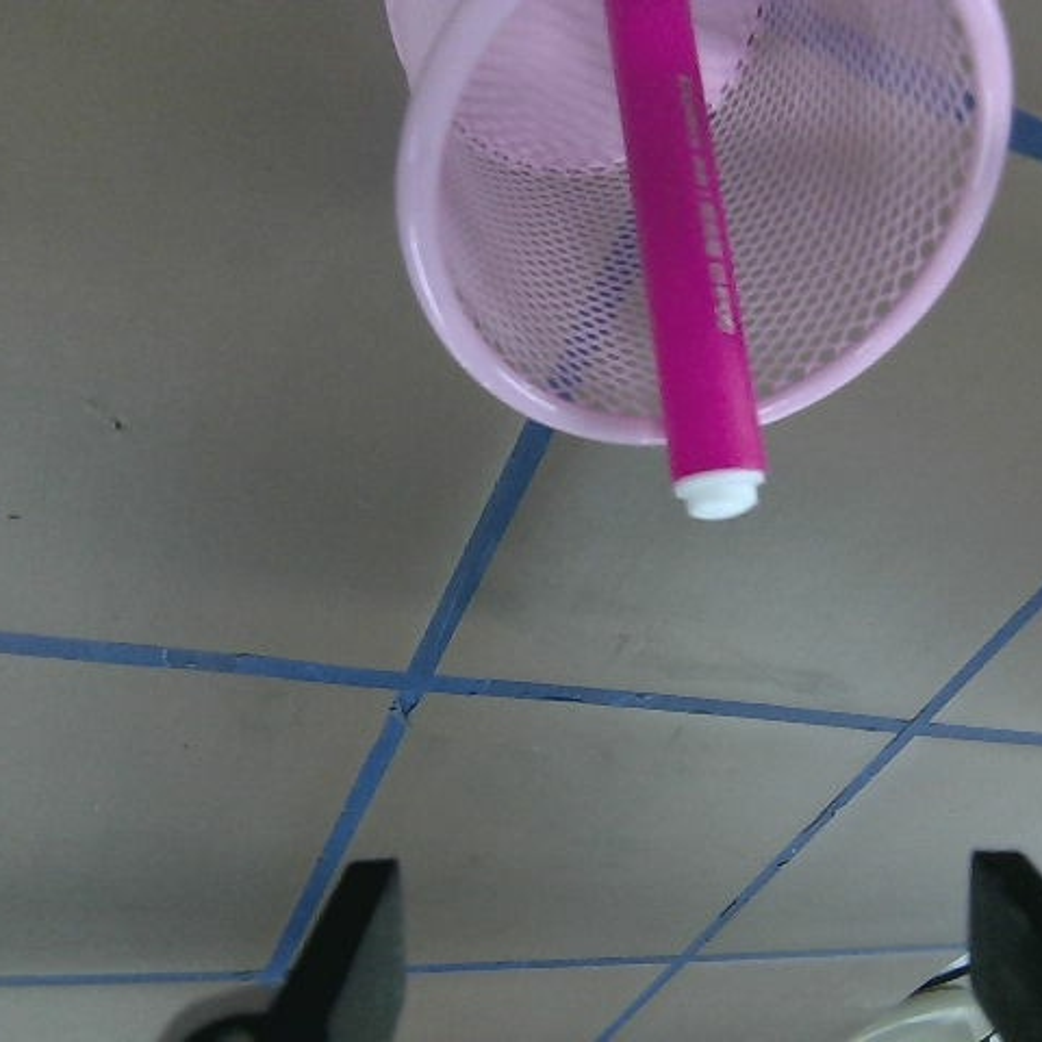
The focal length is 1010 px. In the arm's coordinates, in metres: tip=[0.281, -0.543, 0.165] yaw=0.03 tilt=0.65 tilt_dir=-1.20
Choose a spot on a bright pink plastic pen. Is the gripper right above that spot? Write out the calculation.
Bright pink plastic pen: pixel (680, 218)
Spot straight below the gripper: (495, 357)
Offset right in the picture ≈ 0.018 m
Offset up in the picture ≈ 0.081 m
Picture right, in the arm's axes = (cos(yaw), sin(yaw)) = (cos(0.03), sin(0.03)) = (1.000, 0.030)
Picture up, in the arm's axes = (-sin(yaw), cos(yaw)) = (-0.030, 1.000)
Move = offset right × picture right + offset up × picture up = 0.018 × (1.000, 0.030) + 0.081 × (-0.030, 1.000) = (0.016, 0.082) m
New position = tip + move = (0.281, -0.543) + (0.016, 0.082) = (0.297, -0.461) m
Distance to move = √(0.016² + 0.082²) = 0.084 m
Lined up (within 0.02 m)? 0.084 ≥ 0.02, so no
